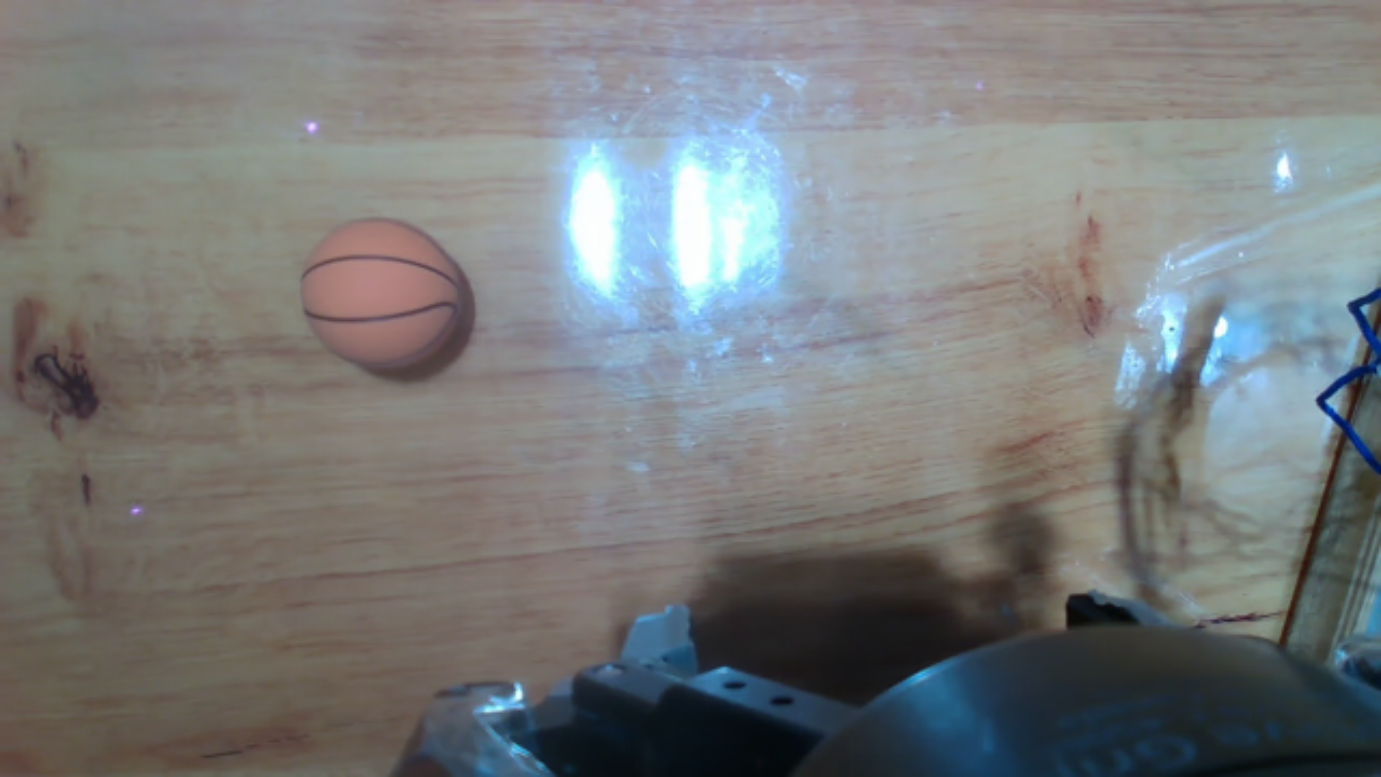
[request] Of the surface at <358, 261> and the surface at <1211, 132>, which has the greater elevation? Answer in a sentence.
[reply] The one that's higher is the surface at <358, 261>.
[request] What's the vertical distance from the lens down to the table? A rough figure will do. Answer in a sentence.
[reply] The camera is 43 cm above the table.
